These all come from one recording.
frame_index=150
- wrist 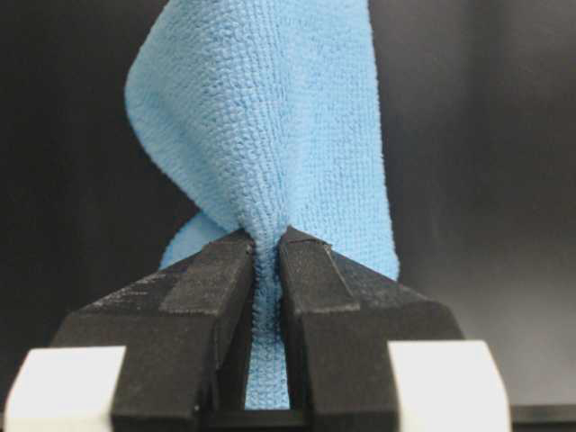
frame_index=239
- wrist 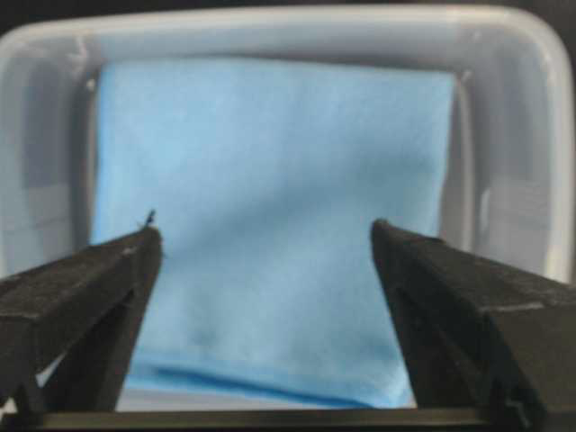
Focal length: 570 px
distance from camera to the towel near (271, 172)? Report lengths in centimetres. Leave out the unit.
23

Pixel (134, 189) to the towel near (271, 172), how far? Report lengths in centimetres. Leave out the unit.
6

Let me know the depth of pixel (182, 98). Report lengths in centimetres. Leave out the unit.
23

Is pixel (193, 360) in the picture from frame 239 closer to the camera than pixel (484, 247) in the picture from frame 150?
yes

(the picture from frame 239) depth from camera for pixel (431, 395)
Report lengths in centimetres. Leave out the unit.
12

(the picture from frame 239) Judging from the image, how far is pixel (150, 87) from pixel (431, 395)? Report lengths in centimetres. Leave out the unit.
16

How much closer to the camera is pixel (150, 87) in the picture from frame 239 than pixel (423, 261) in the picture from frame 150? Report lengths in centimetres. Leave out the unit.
4

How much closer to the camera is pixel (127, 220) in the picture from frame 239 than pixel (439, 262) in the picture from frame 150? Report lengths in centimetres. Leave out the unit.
4

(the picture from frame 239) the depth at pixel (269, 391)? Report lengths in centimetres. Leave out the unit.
23

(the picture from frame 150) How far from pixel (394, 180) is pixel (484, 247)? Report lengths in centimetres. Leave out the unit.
5

